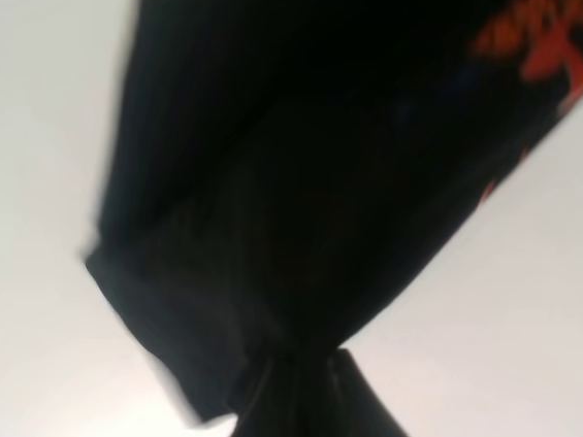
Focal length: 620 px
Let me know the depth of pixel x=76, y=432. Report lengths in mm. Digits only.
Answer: 387
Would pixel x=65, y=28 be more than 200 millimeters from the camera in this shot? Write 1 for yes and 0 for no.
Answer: 1
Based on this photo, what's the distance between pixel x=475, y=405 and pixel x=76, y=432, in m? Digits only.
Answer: 0.239
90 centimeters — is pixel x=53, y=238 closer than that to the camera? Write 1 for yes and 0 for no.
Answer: 1
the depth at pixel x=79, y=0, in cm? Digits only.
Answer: 36.6
